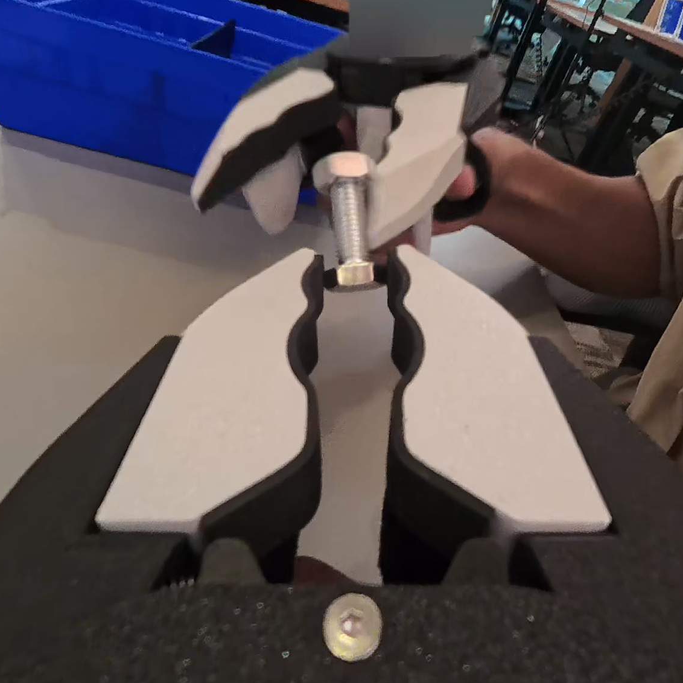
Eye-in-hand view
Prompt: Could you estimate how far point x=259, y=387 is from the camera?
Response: 3.3 in

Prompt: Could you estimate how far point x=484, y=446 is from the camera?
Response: 2.9 in

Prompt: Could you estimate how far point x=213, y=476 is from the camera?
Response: 2.8 in

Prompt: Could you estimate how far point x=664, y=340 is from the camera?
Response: 11.7 in

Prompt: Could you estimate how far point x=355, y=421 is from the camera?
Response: 10.1 in

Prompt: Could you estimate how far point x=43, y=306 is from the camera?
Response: 10.4 in

